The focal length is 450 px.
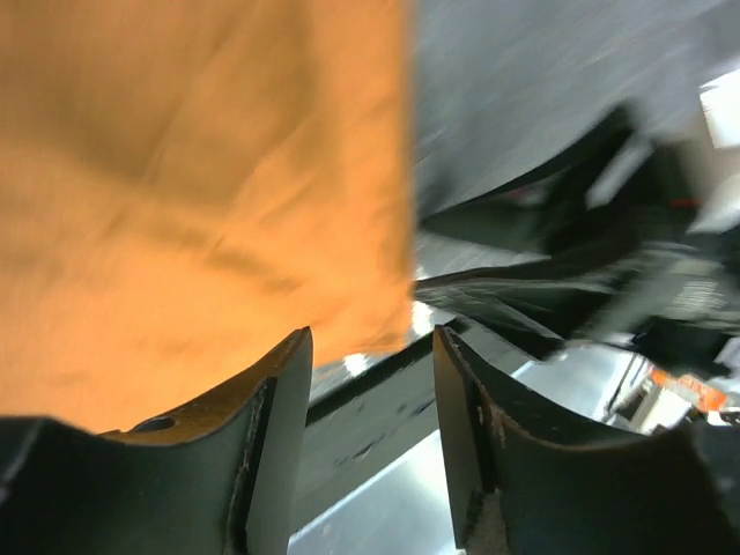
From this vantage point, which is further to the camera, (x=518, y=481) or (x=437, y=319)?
(x=437, y=319)

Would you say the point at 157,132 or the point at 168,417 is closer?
the point at 168,417

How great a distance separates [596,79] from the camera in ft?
1.054

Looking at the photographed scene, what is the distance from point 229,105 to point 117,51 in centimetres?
4.0

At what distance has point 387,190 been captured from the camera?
24.1 cm

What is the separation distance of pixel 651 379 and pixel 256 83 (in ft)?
4.400

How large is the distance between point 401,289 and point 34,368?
190mm

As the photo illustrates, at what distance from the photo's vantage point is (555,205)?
24.4 centimetres

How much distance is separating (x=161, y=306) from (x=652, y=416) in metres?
1.464

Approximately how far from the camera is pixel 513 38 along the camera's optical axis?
24.8cm

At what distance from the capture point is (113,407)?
0.201 meters

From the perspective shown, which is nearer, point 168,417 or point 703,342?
point 168,417

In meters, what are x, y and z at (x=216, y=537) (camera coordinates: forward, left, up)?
(0.068, 0.024, -0.039)

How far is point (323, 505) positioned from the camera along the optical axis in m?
0.367

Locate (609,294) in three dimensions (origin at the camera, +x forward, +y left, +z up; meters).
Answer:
(0.192, -0.099, -0.006)

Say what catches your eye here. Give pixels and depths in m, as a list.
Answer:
- cloth (175,174): 0.168 m

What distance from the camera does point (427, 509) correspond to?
53.7cm

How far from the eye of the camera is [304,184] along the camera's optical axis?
0.206 meters
